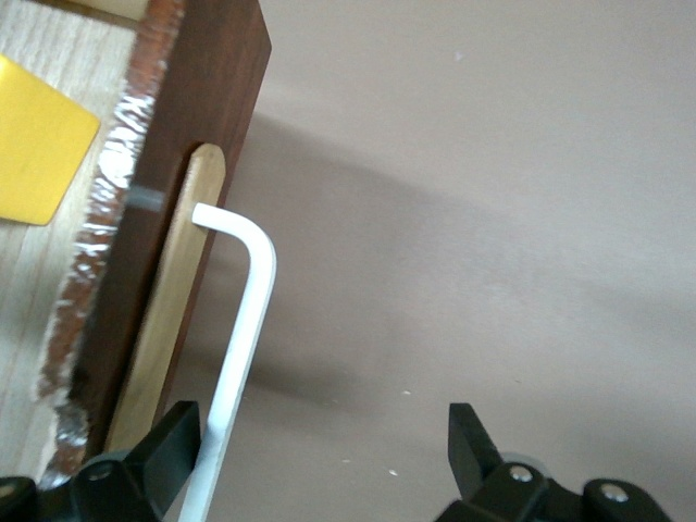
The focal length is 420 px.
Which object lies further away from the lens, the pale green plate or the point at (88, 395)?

not found

which is deeper the point at (60, 137) or the point at (470, 149)

the point at (470, 149)

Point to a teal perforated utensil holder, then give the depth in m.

not found

